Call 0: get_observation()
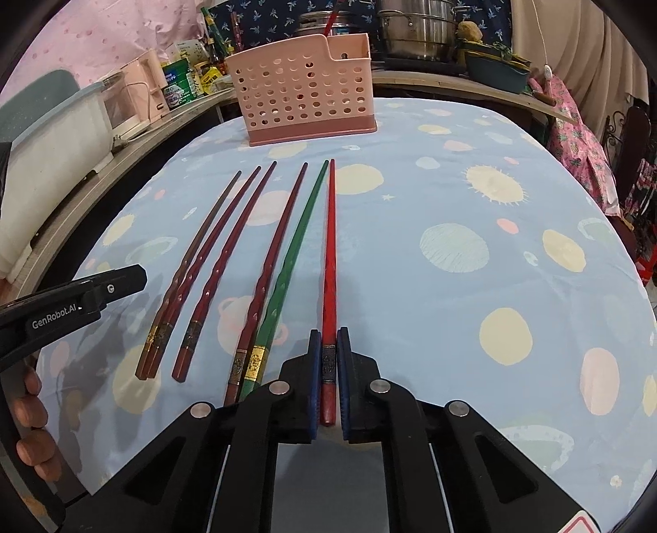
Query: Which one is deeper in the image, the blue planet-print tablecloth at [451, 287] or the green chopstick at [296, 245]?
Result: the green chopstick
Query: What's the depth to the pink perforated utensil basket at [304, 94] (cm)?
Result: ~25.9 cm
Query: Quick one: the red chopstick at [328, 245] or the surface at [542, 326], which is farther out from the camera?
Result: the red chopstick at [328, 245]
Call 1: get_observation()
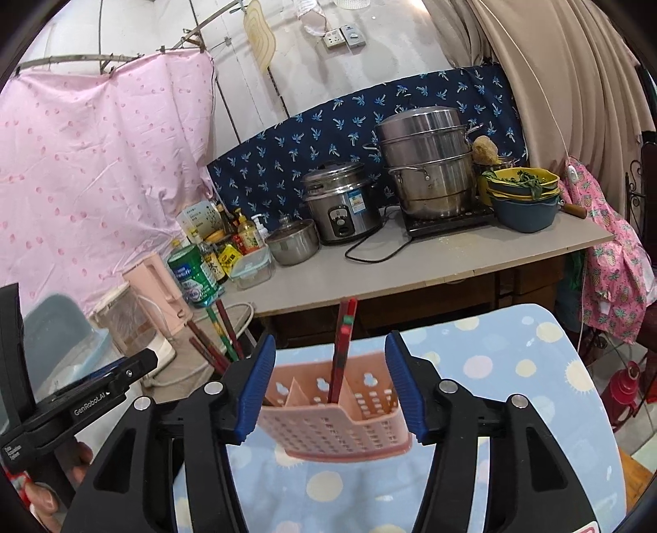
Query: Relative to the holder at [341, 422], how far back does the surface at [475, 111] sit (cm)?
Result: ~50.6 cm
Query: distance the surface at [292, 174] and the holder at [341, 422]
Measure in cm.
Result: ~103.6 cm
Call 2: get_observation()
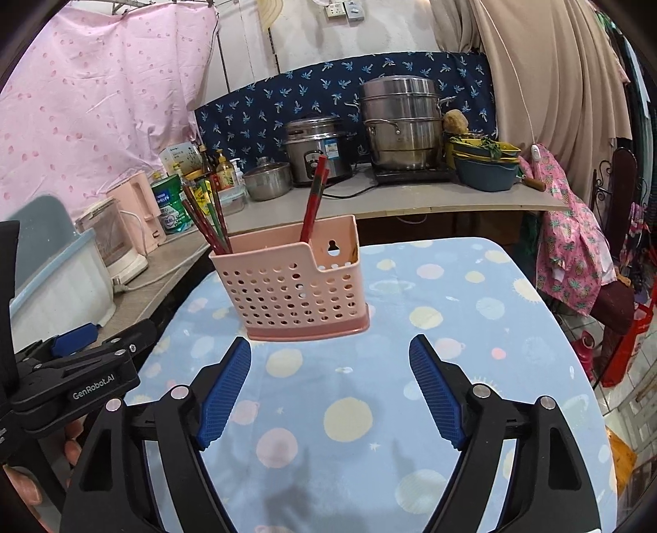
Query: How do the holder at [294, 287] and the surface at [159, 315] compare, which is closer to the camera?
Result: the holder at [294, 287]
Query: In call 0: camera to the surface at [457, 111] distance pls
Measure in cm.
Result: ~35.2 cm
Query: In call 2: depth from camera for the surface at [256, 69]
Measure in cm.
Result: ~92.1 cm
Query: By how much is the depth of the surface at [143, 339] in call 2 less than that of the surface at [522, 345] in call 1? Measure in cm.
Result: 18.2 cm
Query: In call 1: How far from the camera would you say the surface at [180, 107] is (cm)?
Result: ~81.6 cm
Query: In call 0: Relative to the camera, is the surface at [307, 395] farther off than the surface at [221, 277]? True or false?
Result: false
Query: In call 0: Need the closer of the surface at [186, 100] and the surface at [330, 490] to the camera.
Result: the surface at [330, 490]
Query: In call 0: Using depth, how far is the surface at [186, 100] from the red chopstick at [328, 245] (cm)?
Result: ~90.0 cm
